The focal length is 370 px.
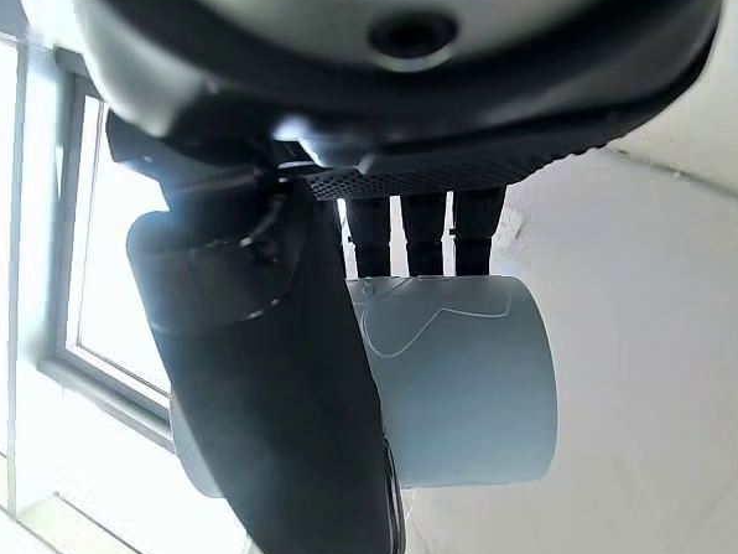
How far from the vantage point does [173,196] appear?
0.201 feet

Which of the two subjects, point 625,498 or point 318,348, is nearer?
point 318,348

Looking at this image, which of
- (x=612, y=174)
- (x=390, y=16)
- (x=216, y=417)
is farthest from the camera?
(x=612, y=174)

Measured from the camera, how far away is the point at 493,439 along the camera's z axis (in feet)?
0.31

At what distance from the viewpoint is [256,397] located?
69mm

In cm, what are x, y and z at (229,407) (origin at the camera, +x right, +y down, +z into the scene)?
(-2.6, 2.5, 7.0)

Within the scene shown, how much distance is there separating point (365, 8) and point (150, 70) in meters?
0.03

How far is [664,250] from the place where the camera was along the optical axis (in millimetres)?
584

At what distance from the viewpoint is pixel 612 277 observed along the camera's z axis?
0.61m

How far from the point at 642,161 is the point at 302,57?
70.8cm

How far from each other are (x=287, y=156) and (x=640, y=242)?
0.69 meters

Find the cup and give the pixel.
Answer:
[471, 379]

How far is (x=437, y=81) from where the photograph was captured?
54mm

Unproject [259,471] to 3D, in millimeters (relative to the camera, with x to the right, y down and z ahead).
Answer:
(-22, 39, 73)

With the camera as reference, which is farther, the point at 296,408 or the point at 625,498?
the point at 625,498

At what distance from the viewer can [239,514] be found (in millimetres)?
76

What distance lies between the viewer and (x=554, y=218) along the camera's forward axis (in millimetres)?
635

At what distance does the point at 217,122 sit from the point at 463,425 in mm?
86
